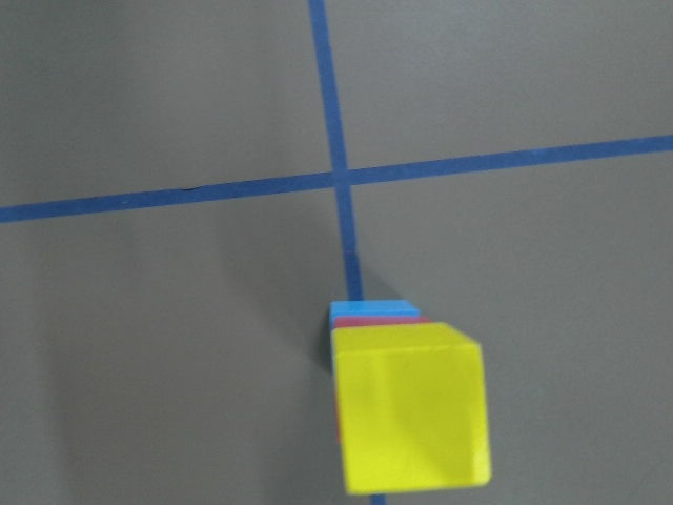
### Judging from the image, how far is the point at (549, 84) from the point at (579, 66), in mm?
22 mm.

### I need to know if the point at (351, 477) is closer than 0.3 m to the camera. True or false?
True.

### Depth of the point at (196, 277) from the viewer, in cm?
31.1 cm.

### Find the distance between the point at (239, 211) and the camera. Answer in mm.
310 mm.

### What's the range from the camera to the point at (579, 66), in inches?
12.1 in.

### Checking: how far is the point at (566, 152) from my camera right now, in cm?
30.9 cm.

